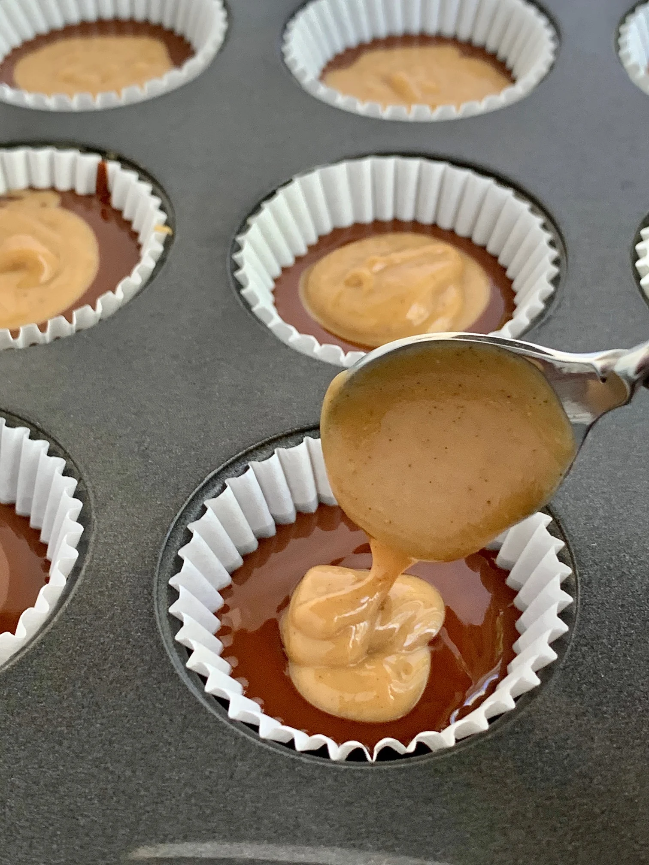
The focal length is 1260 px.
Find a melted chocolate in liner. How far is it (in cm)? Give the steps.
Location: (350, 547)
Opposite edges: (222, 609), (513, 651)
Span in pixels = √((513 - 222)² + (651 - 609)²) = 294 px
Actual span ≈ 5.2 cm
Distance = focal length · actual span / span in pixels = 1260 · 5.2 / 294 = 22.3 cm
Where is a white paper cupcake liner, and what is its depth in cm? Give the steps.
Location: (304, 496)
Opposite edges: (183, 561), (567, 630)
Span in pixels = √((567 - 183)² + (630 - 561)²) = 390 px
Actual span ≈ 6.8 cm
Distance = focal length · actual span / span in pixels = 1260 · 6.8 / 390 = 22.0 cm
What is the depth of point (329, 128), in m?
0.290
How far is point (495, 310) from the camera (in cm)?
27.2
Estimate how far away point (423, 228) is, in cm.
29.4
